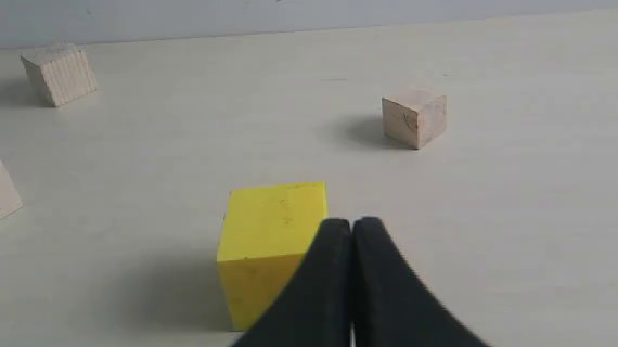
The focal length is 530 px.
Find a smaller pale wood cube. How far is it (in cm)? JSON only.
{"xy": [413, 113], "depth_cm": 43.8}
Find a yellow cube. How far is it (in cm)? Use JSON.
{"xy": [273, 221], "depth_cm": 31.0}
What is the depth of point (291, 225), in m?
0.31
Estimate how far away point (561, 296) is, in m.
0.32
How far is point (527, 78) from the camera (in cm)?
54.3
